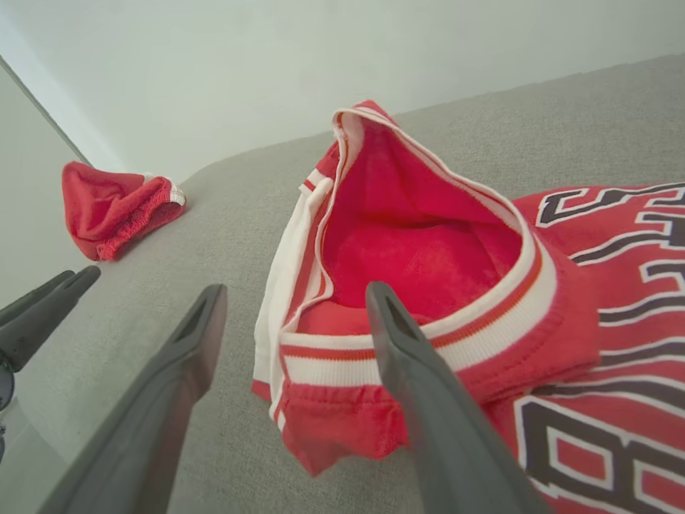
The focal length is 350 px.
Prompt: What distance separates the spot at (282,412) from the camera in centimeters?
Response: 12.7 cm.

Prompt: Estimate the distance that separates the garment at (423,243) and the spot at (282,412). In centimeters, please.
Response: Around 11.5 cm, point to point.

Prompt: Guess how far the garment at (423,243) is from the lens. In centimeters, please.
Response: 19.4 cm.

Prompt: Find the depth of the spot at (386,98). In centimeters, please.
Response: That's 61.2 cm.

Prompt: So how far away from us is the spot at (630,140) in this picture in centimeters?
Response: About 23.2 cm from the camera.

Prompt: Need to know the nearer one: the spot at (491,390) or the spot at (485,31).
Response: The spot at (491,390) is closer to the camera.

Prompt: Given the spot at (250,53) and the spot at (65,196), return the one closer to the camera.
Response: The spot at (65,196), it seems.

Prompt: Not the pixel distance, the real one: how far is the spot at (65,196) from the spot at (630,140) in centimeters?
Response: My estimate is 59.1 cm.

